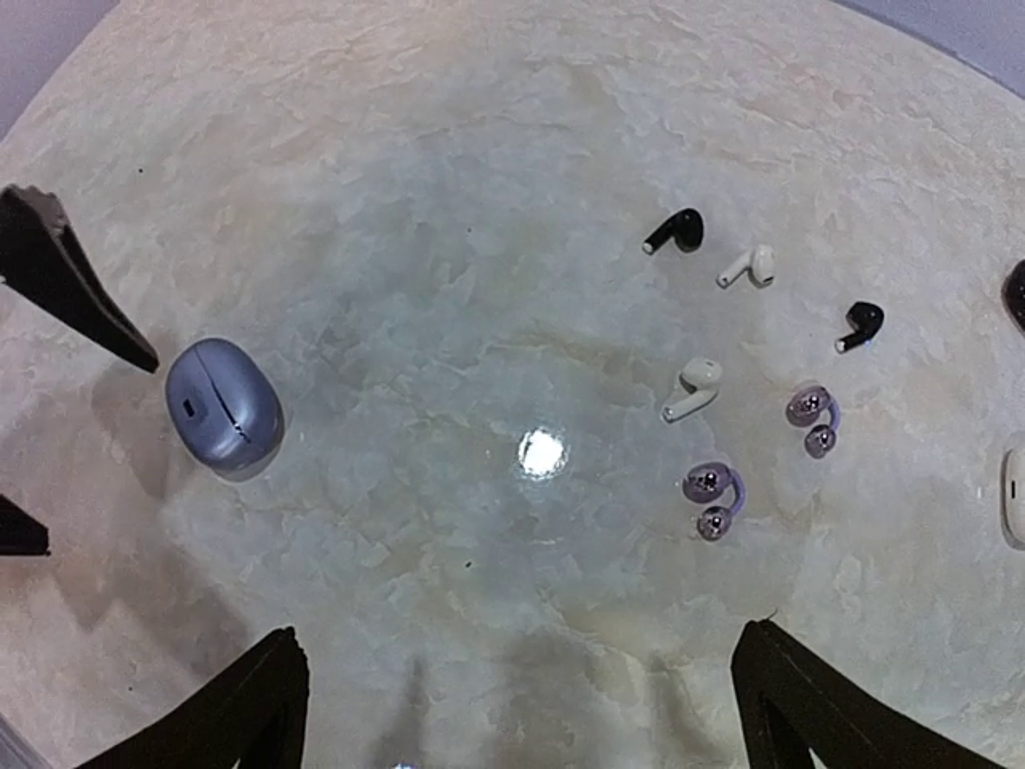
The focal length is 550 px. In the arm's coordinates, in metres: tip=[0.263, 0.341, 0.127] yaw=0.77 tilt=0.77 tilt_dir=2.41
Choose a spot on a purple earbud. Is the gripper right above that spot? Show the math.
Purple earbud: at (710, 479)
Spot straight below the gripper: (540, 612)
Error right in the picture ≈ 0.069 m
Error up in the picture ≈ 0.049 m
Picture right, in the arm's axes = (cos(yaw), sin(yaw)) = (cos(0.77), sin(0.77)) = (0.718, 0.696)
Picture up, in the arm's axes = (-sin(yaw), cos(yaw)) = (-0.696, 0.718)
Move = error right × picture right + error up × picture up = 0.069 × (0.718, 0.696) + 0.049 × (-0.696, 0.718) = (0.015, 0.083) m
Goal = tip + move = (0.263, 0.341) + (0.015, 0.083) = (0.278, 0.424) m
Length of the move = √(0.015² + 0.083²) = 0.084 m
Lined up (within 0.02 m)? 0.084 ≥ 0.02, so no
